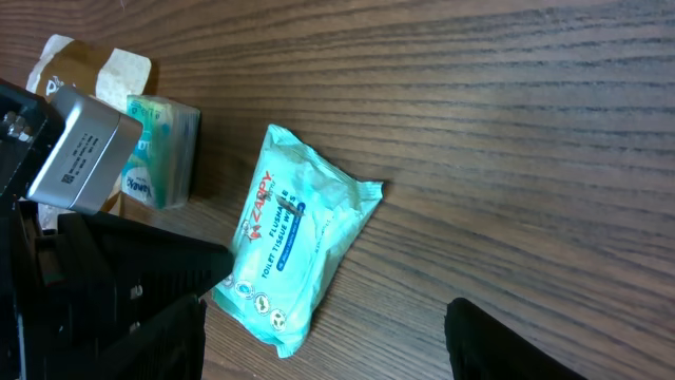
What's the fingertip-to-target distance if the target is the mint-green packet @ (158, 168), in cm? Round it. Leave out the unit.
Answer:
19
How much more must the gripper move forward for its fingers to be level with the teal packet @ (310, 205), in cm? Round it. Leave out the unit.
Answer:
9
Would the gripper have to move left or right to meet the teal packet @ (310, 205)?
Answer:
left
